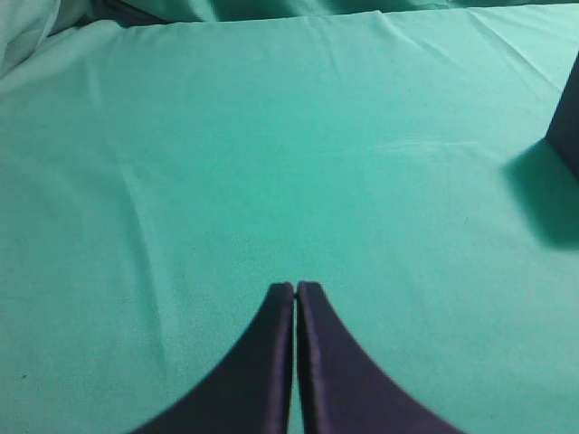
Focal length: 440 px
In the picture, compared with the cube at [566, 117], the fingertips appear lower.
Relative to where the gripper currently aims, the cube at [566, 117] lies 21.5cm to the right and 0.8cm up.
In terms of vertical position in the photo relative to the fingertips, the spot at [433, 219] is further up.
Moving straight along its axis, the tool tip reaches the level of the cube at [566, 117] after 25.6cm.
